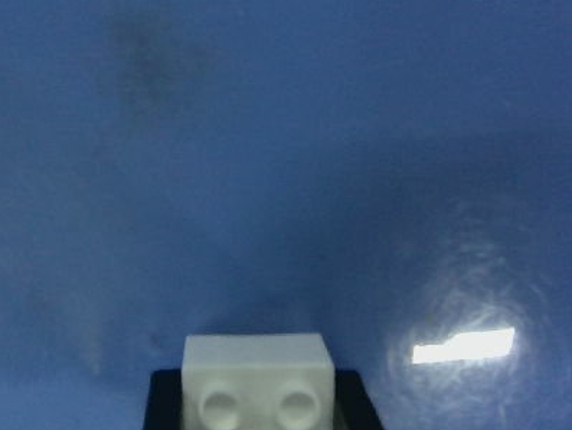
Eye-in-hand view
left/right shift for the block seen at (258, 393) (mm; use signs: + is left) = 2
